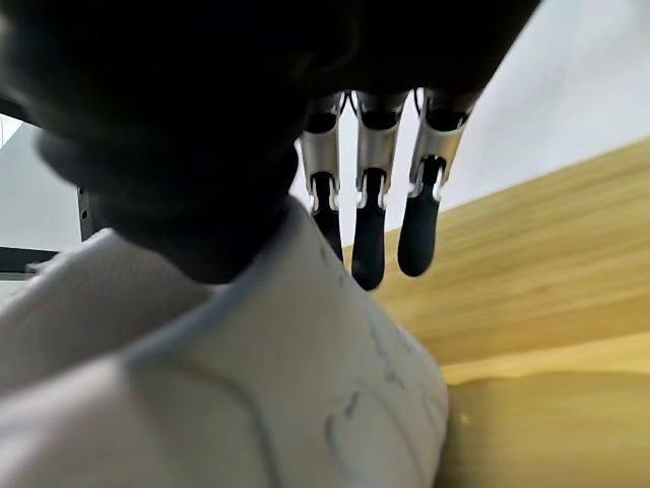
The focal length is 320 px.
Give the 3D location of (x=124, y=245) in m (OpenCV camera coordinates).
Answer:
(-0.036, -0.003, 0.062)

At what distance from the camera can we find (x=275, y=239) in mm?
59

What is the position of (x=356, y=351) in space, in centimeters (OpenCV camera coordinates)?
(0.9, 1.9, 6.5)

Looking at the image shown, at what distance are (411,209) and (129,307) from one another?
0.107m

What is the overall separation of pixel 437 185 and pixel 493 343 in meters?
0.072

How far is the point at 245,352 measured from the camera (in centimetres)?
4.7

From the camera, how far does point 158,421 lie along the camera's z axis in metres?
0.040

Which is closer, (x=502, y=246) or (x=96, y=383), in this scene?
(x=96, y=383)

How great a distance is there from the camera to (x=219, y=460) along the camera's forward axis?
4.2 centimetres

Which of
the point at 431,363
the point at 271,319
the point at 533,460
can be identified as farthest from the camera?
the point at 431,363

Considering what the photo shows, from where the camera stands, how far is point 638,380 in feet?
0.303

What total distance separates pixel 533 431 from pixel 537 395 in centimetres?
1.7

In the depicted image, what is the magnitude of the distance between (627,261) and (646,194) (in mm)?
28

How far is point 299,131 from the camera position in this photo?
57 millimetres

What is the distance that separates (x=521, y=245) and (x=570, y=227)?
0.019 meters

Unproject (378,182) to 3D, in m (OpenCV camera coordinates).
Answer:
(0.029, -0.033, 0.139)

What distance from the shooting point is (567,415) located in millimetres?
90

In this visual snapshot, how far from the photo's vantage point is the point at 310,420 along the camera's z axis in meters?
0.054

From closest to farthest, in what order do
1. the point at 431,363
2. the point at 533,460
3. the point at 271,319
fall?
the point at 271,319
the point at 533,460
the point at 431,363

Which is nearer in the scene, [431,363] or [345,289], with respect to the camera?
[345,289]

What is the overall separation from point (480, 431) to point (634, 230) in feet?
0.335

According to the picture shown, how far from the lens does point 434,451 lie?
93mm

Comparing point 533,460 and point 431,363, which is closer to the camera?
point 533,460
